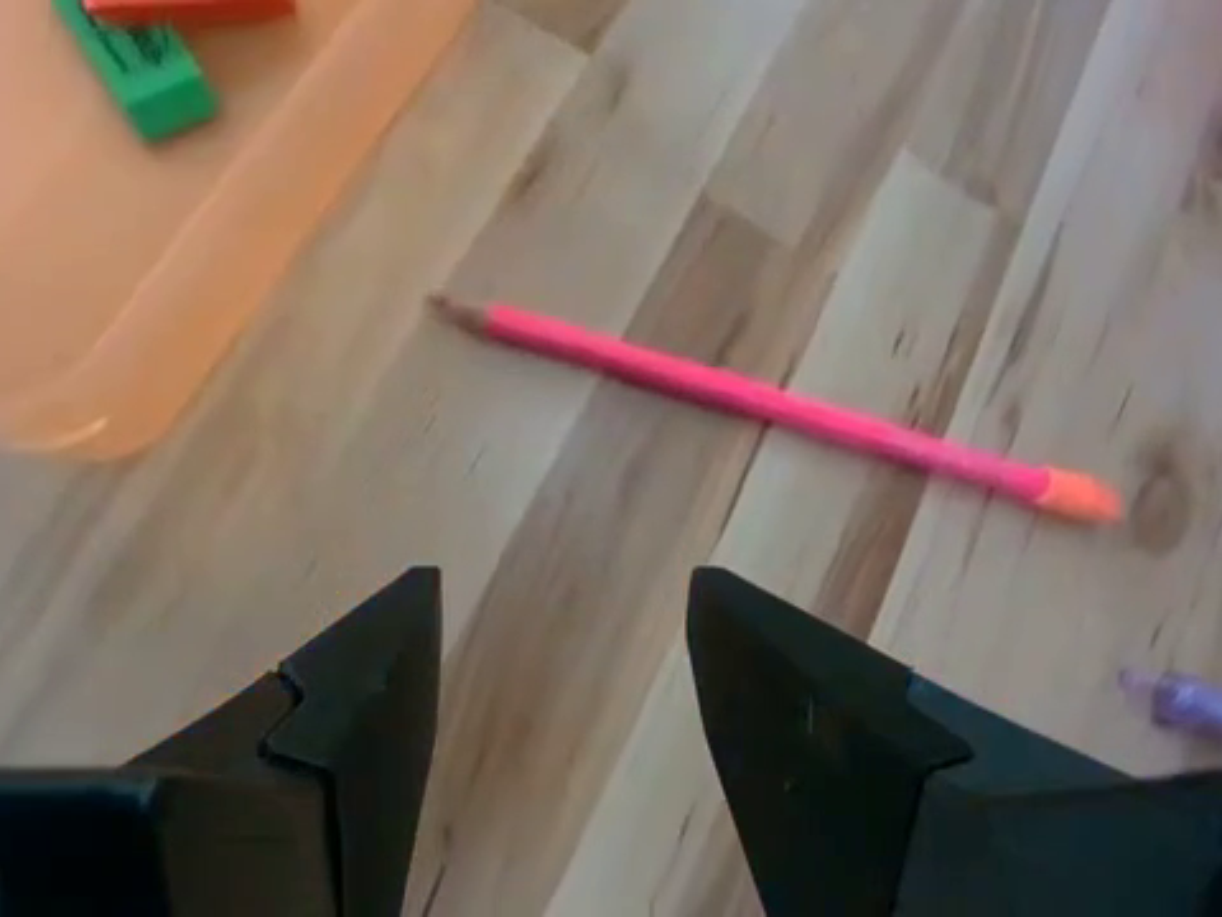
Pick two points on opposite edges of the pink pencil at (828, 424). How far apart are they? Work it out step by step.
Actual span ~ 18.3 cm
Edges: (439, 309), (1120, 511)
Span in pixels = sqrt((1120 - 439)**2 + (511 - 309)**2) = 710 px
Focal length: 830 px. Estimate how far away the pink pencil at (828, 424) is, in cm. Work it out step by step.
Distance from the camera = focal length * actual span / span in pixels = 830 * 18.3 / 710 = 21.4 cm
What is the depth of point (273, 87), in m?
0.203
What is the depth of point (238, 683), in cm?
17.1
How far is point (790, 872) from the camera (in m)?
0.079
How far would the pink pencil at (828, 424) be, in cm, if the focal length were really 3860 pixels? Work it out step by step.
Distance from the camera = focal length * actual span / span in pixels = 3860 * 18.3 / 710 = 99.5 cm
